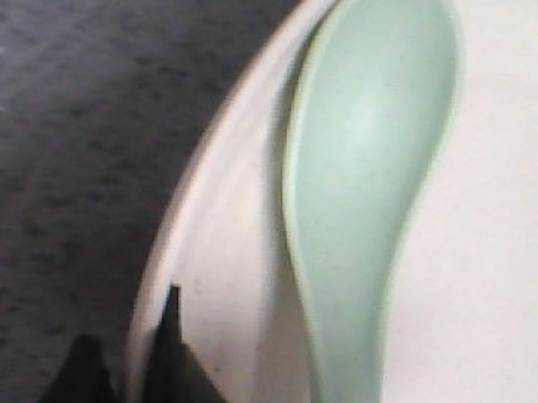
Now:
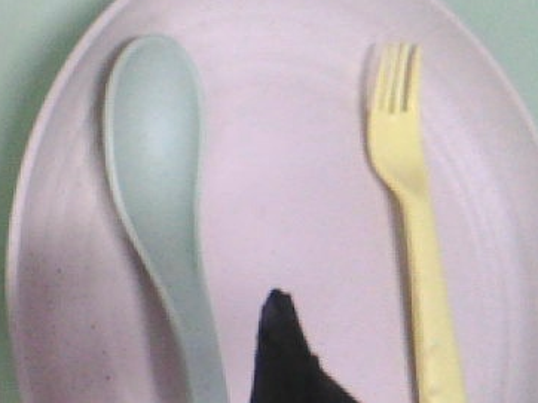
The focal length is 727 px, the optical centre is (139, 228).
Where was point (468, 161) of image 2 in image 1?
out of view
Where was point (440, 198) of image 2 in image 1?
out of view
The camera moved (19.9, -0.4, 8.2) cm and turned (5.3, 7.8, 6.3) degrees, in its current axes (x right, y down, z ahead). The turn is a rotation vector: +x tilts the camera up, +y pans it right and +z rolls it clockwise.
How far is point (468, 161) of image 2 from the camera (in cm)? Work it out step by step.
Same point in image 1: out of view, so can't triangulate
Depth by eye ≈ 29.9 cm
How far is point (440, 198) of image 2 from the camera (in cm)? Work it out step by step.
Same point in image 1: out of view, so can't triangulate
Depth by eye ≈ 29.2 cm
